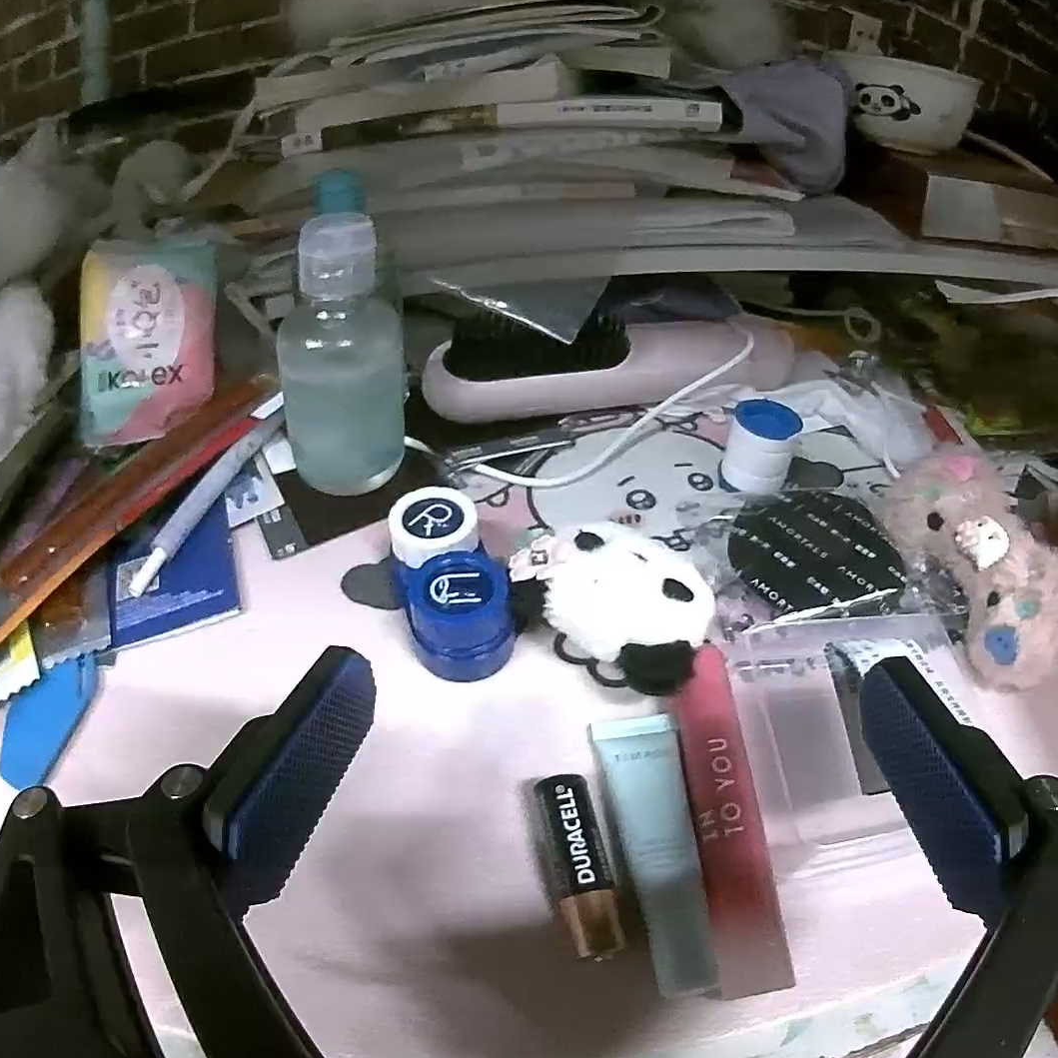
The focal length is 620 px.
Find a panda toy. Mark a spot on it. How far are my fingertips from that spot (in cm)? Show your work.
Where the fingertips would meet: at (608, 645), depth ~ 13.1 cm
Panda toy: at (623, 599), depth ~ 16.9 cm
Forward = object depth - fingertip depth = 16.9 - 13.1 = 3.8 cm
Right of the fingertips ~ 0.4 cm
Down from the fingertips ~ -0.3 cm
Total distance = sqrt(forward**2 + right**2 + down**2) = sqrt(3.8**2 + 0.4**2 + (-0.3)**2) = 3.8 cm
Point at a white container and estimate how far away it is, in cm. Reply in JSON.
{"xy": [907, 104], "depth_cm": 29.7}
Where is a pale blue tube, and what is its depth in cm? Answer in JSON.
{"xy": [640, 762], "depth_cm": 15.3}
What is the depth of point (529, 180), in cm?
28.5
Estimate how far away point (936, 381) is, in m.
0.355
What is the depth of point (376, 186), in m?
0.271
